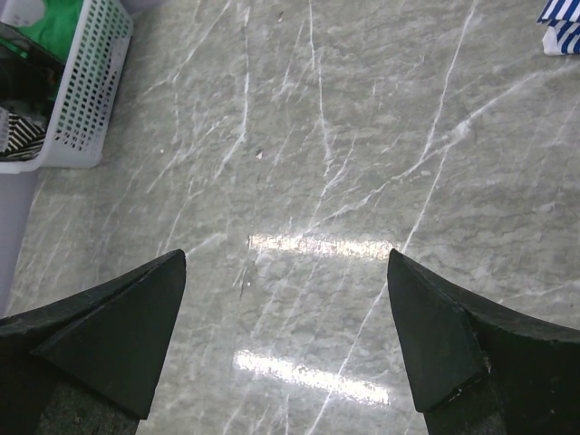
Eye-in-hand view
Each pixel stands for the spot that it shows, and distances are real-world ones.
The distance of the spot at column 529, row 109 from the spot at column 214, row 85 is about thirty-nine centimetres.
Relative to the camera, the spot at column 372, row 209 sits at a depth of thirty-seven centimetres.
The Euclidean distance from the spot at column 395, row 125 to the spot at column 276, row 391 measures thirty-one centimetres.
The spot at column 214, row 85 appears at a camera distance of fifty-one centimetres.
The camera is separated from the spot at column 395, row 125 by thirty-eight centimetres.
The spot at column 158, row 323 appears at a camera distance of twelve centimetres.
